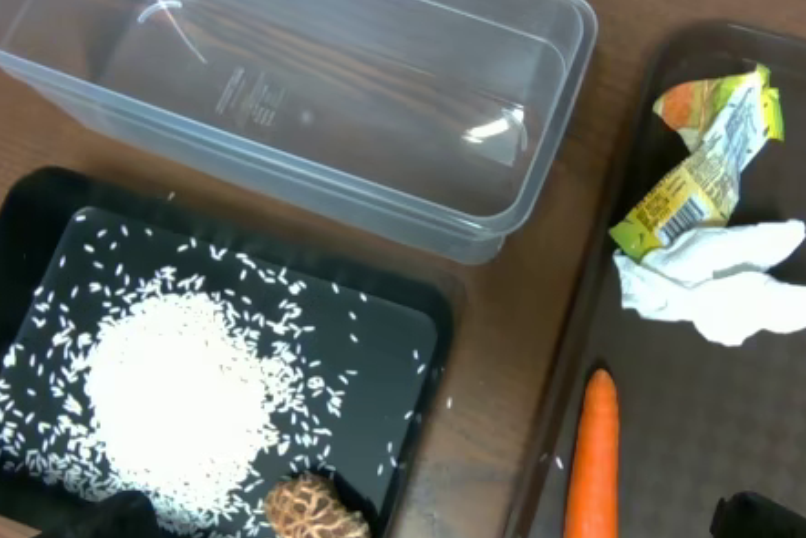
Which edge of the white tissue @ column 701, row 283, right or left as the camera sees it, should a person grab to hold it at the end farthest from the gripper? right
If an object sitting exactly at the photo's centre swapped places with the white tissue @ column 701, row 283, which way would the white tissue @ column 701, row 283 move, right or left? left
